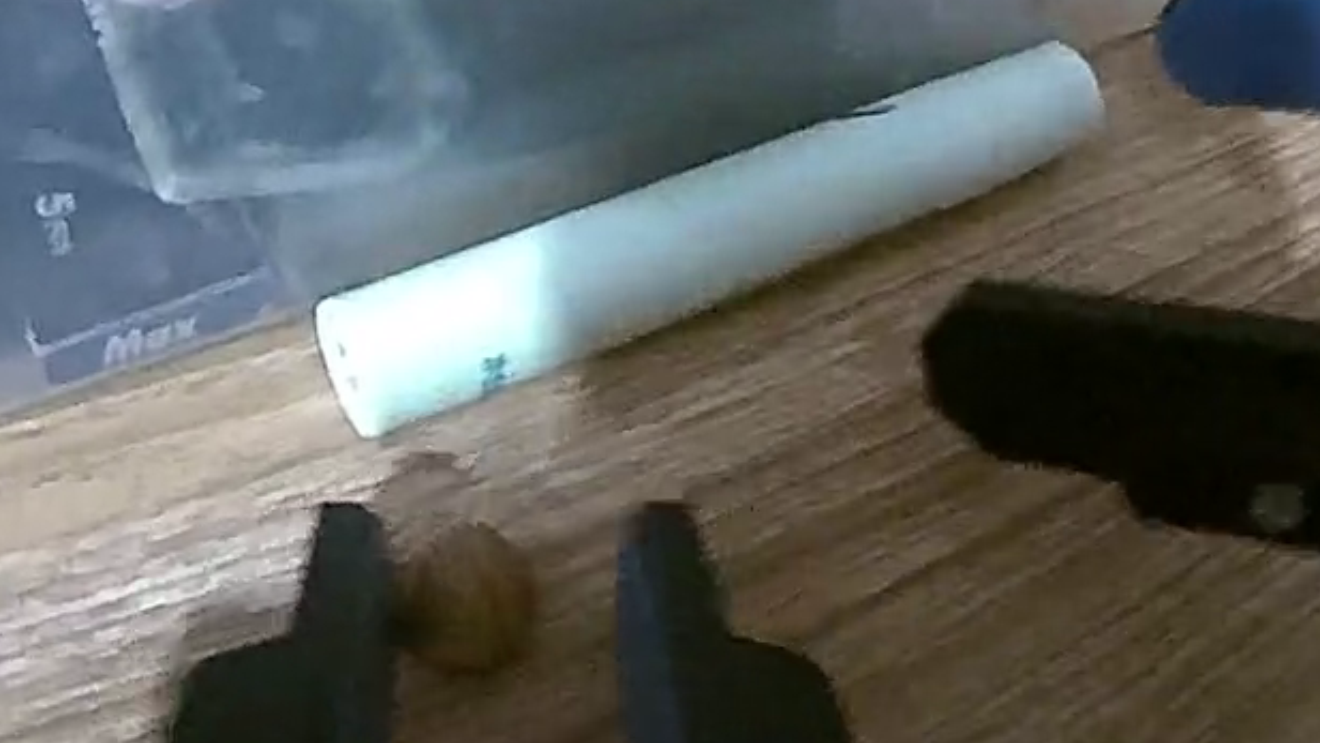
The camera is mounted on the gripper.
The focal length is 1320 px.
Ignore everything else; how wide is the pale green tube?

about 1.5 cm

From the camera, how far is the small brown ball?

about 12.7 cm

